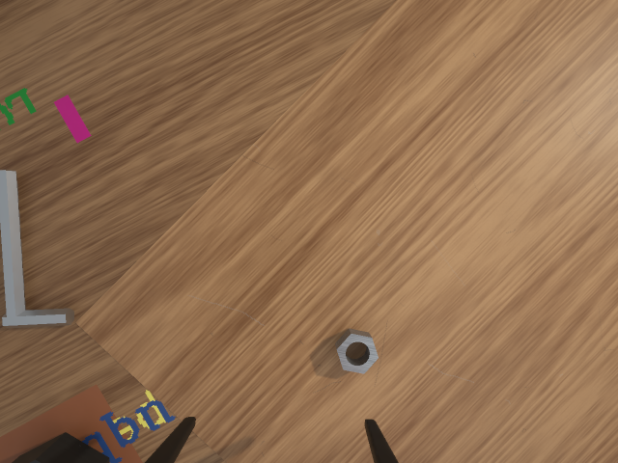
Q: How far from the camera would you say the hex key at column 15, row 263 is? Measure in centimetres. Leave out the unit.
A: 17.0
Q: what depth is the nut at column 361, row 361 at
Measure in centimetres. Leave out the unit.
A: 17.5
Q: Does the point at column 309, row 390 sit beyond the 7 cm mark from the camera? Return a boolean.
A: True
